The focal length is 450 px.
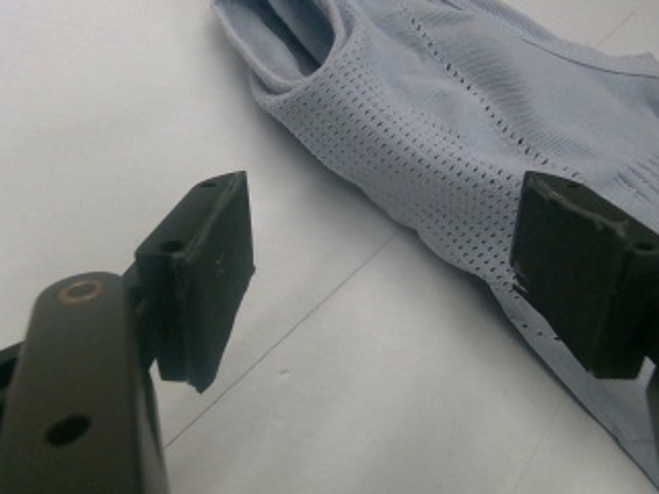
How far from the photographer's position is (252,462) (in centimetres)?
13.2

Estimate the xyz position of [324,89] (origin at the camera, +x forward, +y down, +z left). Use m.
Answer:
(0.160, -0.056, 0.002)

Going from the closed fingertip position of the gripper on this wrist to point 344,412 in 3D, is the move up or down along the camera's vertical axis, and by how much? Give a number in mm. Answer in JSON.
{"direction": "down", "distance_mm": 47}

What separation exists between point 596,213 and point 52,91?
0.185 m

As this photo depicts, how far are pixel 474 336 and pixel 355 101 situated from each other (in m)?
0.100

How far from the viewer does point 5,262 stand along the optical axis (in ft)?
0.460

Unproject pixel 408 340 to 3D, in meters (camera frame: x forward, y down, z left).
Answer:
(0.164, 0.035, -0.029)

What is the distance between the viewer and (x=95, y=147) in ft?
0.543

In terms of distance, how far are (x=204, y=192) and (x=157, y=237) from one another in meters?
0.021

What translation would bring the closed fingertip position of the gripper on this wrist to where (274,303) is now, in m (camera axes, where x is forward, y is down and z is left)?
(0.044, 0.012, 0.035)

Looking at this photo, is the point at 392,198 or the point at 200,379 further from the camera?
the point at 392,198

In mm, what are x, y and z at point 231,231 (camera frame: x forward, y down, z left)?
(98, -3, 21)

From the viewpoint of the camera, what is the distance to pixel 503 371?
0.168 m

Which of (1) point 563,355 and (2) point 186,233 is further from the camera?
(1) point 563,355

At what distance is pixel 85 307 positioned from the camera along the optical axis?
0.072 m

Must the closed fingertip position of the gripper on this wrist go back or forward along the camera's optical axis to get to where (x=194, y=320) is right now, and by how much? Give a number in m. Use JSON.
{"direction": "back", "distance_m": 0.032}

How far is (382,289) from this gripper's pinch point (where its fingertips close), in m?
0.058

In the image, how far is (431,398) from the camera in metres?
0.156

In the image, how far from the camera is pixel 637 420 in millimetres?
165

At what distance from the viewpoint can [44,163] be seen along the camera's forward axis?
0.517 feet

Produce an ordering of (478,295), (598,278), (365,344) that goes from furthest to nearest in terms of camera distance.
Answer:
(478,295), (365,344), (598,278)

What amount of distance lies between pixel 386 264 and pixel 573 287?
0.302 feet

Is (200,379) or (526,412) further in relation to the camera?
(526,412)

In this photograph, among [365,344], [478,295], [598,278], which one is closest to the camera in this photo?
[598,278]

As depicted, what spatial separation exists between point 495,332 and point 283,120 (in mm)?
118

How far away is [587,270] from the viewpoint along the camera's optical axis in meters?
0.084
